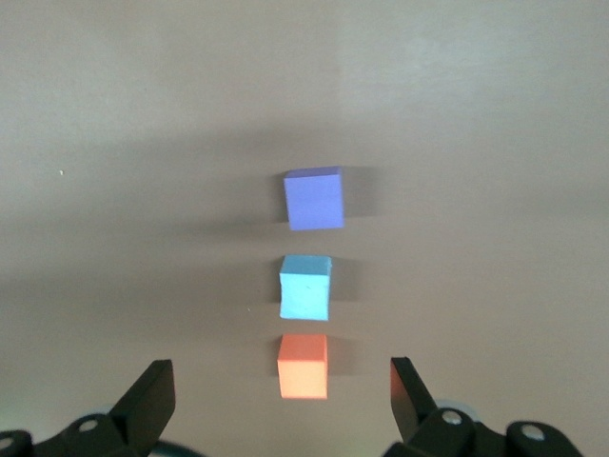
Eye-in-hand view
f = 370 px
The scene depth at the spot at (214, 80) is 42.3 cm.
Of the spot at (405, 92) and the spot at (268, 414), the more distant from the viewpoint is the spot at (268, 414).
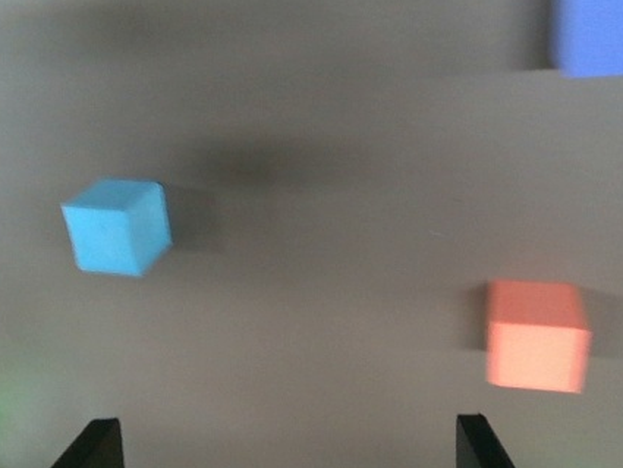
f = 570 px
The scene depth at the spot at (439, 238) is 45.7 cm.
Of the spot at (200, 84) and the spot at (559, 464), the more distant from the viewpoint is the spot at (559, 464).
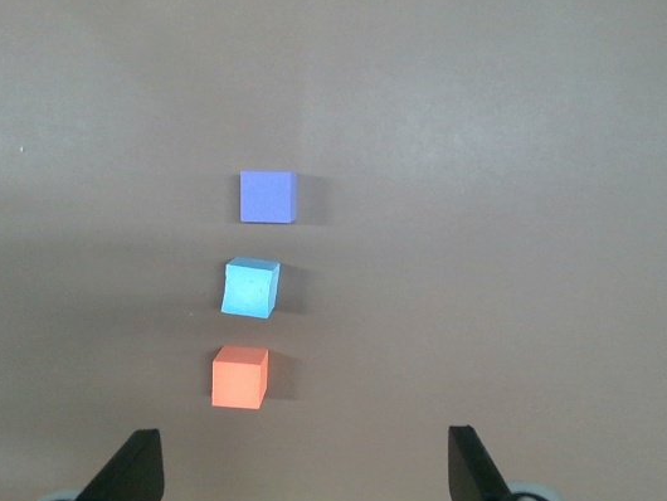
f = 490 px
The scene depth at the spot at (241, 482) is 70.0 cm.
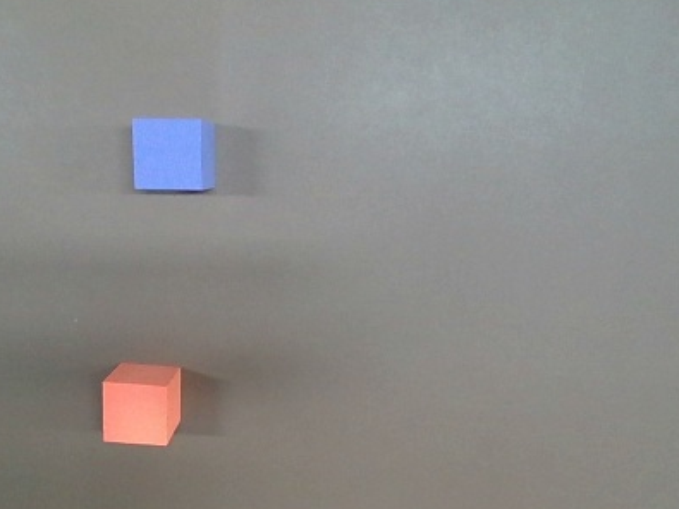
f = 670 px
The scene depth at the spot at (394, 200) is 63.2 cm.
